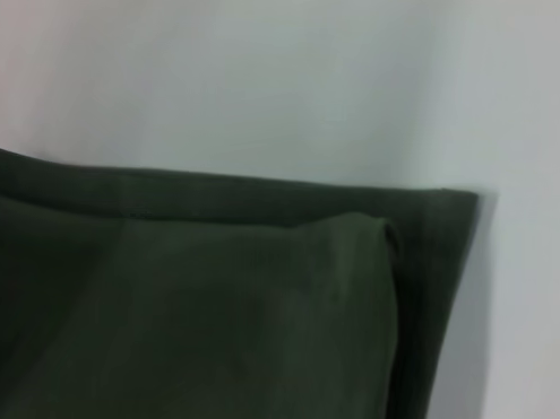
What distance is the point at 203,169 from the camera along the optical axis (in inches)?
12.31

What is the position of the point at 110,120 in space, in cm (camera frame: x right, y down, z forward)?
(-8.9, -4.7, 36.4)

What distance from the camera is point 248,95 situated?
1.015 ft

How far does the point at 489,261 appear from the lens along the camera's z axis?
0.224m

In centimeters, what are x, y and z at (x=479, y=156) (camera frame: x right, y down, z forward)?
(6.9, -1.8, 23.6)

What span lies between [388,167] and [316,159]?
1.32 inches

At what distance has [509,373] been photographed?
0.691 ft

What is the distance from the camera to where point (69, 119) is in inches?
15.16

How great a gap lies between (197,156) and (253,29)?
64 millimetres

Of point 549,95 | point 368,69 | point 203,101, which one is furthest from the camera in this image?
point 203,101

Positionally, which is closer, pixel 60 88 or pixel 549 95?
pixel 549 95

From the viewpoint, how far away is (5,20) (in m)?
0.461

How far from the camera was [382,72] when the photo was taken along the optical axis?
0.270m

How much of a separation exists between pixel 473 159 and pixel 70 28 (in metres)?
0.273

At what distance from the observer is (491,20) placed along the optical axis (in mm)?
249

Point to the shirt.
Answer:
(186, 340)

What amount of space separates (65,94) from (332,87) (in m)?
0.183

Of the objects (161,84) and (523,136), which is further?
(161,84)
